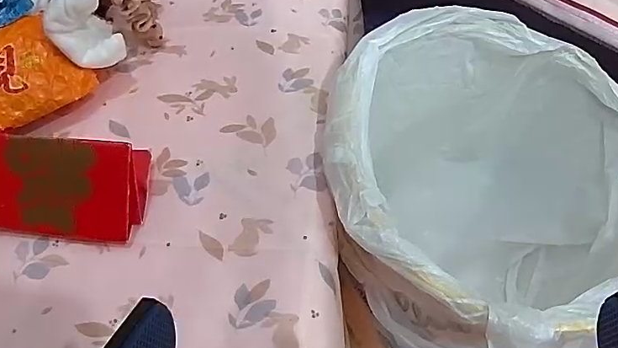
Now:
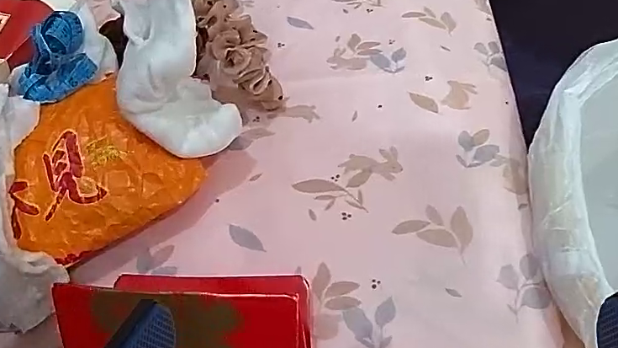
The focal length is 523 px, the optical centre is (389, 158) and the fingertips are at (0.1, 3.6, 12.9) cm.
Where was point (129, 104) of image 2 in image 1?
[49, 26]
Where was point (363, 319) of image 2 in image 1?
[185, 184]
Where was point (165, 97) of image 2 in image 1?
[75, 24]
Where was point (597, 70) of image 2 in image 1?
[403, 28]
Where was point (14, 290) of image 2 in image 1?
out of view
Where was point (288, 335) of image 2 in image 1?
[125, 182]
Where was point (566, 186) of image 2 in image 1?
[349, 105]
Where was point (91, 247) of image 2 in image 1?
[13, 124]
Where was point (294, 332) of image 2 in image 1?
[129, 179]
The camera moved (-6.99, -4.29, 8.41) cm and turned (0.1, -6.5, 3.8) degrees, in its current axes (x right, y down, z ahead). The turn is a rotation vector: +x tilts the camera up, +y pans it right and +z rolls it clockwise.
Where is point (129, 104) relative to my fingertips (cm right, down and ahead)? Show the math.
In image 1: (49, 26)
Lens distortion: too large to triangulate
Depth ~ 18.6 cm
Right of the camera ~ -10.2 cm
Down from the camera ~ -2.1 cm
Offset = (right, down, depth) - fingertips = (-10.2, -2.1, 18.6) - (0.1, 3.6, 12.9) = (-10.3, -5.7, 5.7) cm
Between the fingers? no
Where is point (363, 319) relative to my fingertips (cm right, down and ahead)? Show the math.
In image 1: (185, 184)
Lens distortion: small
Corrected for the turn = (185, 184) rotated by (-0.1, 6.5, -3.8) degrees = (253, 195)
Shift in y = 195 - 319 = -124 px
Pixels from centre = 195 - 158 = 37 px
Depth = (focal length * move down - pixels from centre * move ahead) / shift = (523 * (-4.29) - 37 * 8.41) / (-124) = (-2243.67 - 311.17) / (-124) = -2554.84 / (-124) = 20.6 cm
Right of the camera ~ -1.0 cm
Down from the camera ~ 6.6 cm
Offset = (right, down, depth) - fingertips = (-1.0, 6.6, 20.6) - (0.1, 3.6, 12.9) = (-1.1, 3.0, 7.7) cm
Between the fingers? no
